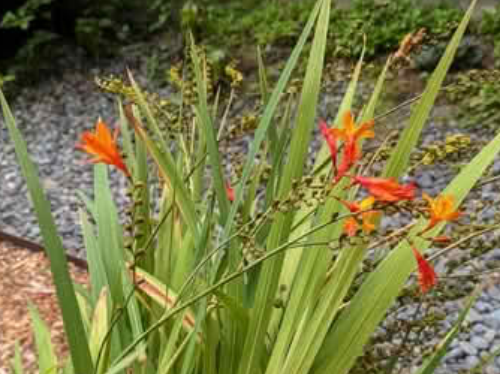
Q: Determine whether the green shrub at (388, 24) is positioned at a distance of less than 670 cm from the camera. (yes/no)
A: yes
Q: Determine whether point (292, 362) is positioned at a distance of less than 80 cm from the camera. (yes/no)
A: no
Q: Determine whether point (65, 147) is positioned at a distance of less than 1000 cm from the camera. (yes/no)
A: yes
